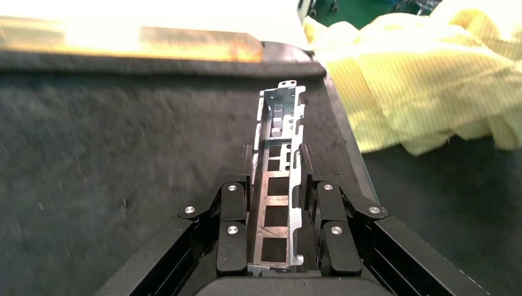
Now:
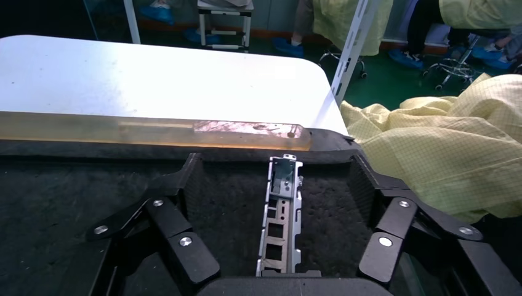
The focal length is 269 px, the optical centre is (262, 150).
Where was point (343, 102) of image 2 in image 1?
[307, 18]
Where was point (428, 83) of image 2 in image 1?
hidden
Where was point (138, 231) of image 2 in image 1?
on the gripper
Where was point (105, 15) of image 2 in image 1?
out of view
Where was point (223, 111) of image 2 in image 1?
[154, 19]
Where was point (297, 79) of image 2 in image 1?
out of view
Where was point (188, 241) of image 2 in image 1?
on the gripper
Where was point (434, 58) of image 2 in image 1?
out of view
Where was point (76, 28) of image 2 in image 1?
out of view
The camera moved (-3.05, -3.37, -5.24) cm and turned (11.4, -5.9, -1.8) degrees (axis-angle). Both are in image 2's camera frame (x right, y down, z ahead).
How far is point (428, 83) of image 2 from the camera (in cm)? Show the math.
Match in image 1: hidden, so can't triangulate
Depth ≈ 226.5 cm
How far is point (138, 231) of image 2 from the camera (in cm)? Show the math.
Match in image 1: it moves with the camera, so can't triangulate
Depth ≈ 9.6 cm
